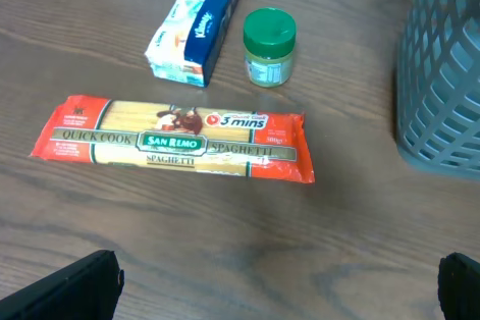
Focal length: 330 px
The packet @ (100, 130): which way does the green-lidded jar have to move to get there, right or left? left
Is the green-lidded jar over 3.4 inches wide? Answer yes or no. no
To place the green-lidded jar at the packet, would a person move it down or up in the picture? down
With fingers that open to 2 inches, is the packet too wide for the gripper to close around it? Answer yes or no. yes
